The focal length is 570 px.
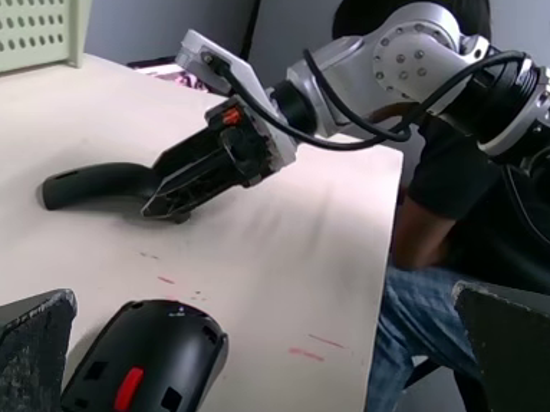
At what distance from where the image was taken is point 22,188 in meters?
0.40

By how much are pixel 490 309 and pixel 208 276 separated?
279mm

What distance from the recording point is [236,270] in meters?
0.38

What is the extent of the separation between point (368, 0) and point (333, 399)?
707 mm

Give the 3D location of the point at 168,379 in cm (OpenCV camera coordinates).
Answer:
(-4.5, 7.5, 23.4)

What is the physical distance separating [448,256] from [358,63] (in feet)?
2.29

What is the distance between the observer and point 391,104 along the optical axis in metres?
0.41

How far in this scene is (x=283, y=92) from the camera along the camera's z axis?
1.355 feet

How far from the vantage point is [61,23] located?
669 millimetres

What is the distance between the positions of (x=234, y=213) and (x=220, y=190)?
2.08 inches

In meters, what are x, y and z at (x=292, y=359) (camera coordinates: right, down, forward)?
(0.009, 0.085, 0.308)

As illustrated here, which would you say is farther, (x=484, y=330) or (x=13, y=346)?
(x=484, y=330)

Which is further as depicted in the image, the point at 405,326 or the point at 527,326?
the point at 405,326

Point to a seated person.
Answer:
(443, 121)

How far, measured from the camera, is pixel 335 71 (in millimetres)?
411

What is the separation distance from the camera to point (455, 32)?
15.64 inches

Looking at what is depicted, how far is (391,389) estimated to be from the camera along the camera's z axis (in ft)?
3.38
